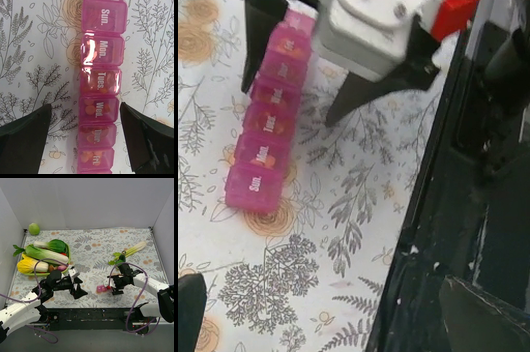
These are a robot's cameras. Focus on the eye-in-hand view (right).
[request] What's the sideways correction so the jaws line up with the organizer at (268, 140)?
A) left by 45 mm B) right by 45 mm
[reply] A
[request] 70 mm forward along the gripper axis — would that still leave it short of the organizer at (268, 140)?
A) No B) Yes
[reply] B
